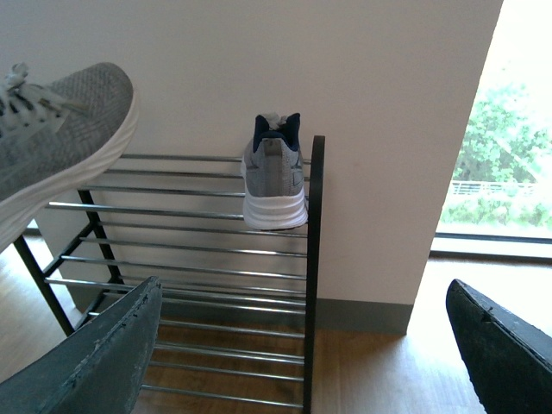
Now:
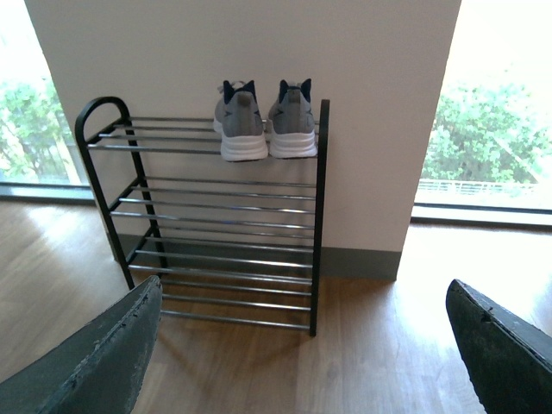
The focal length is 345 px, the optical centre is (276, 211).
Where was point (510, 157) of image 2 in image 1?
[509, 156]
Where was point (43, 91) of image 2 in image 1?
hidden
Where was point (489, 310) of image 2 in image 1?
on the gripper
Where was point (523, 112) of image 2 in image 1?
[523, 111]
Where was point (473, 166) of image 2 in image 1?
[471, 165]
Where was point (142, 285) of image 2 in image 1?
on the gripper
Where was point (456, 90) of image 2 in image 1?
hidden
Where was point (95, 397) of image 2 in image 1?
on the gripper
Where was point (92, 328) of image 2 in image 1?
on the gripper
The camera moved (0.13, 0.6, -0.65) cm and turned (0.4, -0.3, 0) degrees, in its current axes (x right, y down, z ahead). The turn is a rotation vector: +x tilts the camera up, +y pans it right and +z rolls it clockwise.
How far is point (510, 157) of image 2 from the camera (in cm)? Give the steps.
In image 1: (509, 156)
Lens distortion: small
With the camera's turn undone = (509, 156) rotated by (-0.4, 0.3, 0) degrees = (511, 158)
Shift in x = 511 - 510 = 1 px, too small to triangulate
Depth by eye ≈ 124.3 cm
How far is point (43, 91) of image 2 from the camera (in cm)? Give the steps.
In image 1: hidden, so can't triangulate
Depth by eye ≈ 131.5 cm
